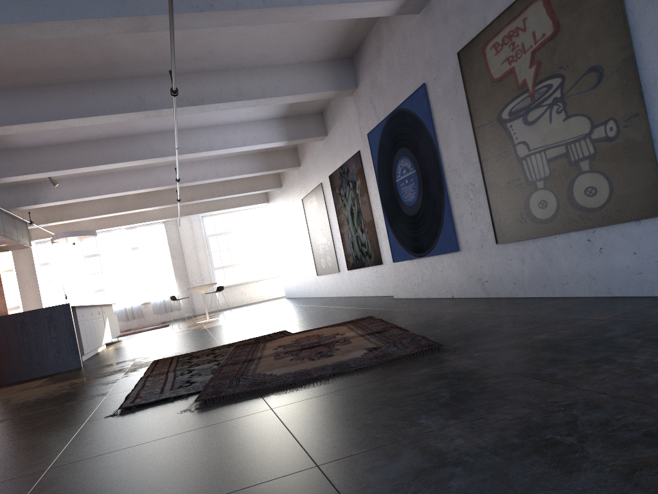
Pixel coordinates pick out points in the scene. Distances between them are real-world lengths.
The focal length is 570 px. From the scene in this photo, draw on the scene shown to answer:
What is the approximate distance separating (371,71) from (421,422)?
716cm

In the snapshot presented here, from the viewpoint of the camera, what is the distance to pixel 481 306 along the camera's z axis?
19.0 feet

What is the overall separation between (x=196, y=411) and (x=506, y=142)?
3.89m

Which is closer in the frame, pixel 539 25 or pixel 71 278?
pixel 539 25

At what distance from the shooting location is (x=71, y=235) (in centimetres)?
1342

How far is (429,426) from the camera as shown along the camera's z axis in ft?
7.23

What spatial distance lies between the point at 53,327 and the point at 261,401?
20.4 feet

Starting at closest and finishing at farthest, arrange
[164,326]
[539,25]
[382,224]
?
[539,25] → [382,224] → [164,326]

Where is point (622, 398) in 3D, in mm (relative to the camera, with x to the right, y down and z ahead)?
(987, 508, 2081)

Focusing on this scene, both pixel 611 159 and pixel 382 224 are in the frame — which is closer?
pixel 611 159

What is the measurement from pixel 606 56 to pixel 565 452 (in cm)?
350

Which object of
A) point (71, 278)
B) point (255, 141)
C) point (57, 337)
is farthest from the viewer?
point (71, 278)

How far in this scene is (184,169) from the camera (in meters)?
14.0

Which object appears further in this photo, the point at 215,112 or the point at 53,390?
the point at 215,112

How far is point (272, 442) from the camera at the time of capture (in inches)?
95.6

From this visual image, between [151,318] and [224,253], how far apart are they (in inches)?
146

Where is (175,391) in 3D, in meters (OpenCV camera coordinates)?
(-1.31, 0.97, 4.19)

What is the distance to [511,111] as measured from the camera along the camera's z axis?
17.9 feet

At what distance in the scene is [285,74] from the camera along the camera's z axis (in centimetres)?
891

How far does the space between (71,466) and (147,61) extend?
646 cm

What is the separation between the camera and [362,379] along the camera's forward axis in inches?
133

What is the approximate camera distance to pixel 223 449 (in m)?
2.47

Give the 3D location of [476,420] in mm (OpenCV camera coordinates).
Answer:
(468, 612, 2158)
